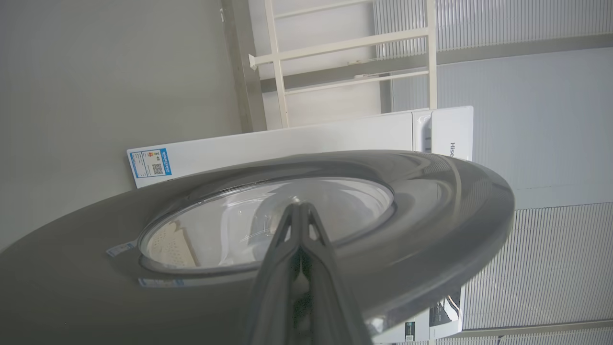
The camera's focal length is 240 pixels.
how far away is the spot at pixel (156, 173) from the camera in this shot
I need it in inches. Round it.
22 in

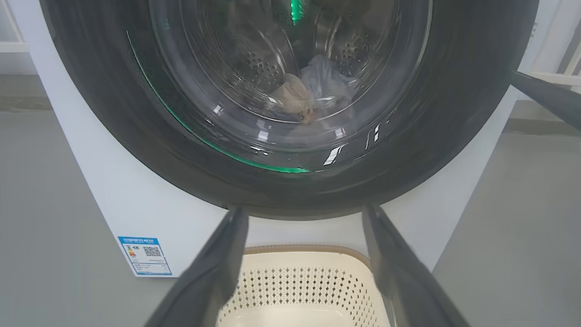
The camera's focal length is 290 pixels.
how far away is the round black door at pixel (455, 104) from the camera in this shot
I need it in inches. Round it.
12 in

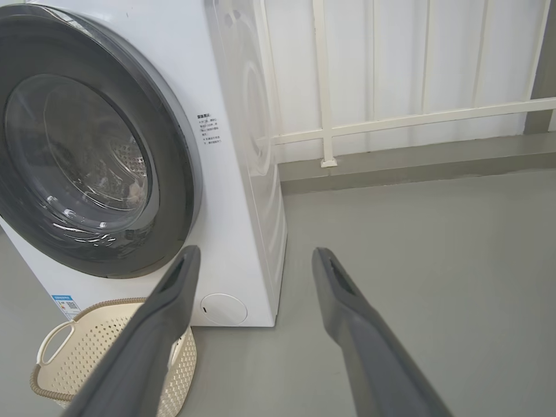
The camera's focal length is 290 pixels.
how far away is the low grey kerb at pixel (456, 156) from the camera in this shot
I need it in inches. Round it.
47 in

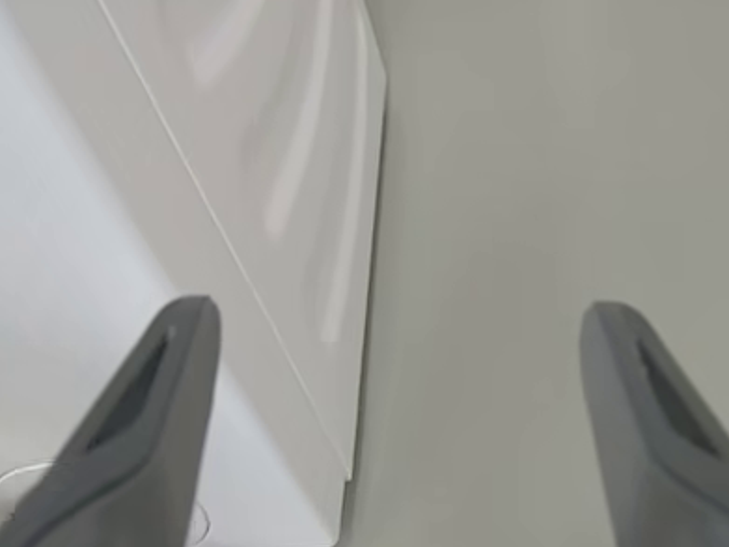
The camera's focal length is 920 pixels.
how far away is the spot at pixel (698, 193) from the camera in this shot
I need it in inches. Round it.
23 in

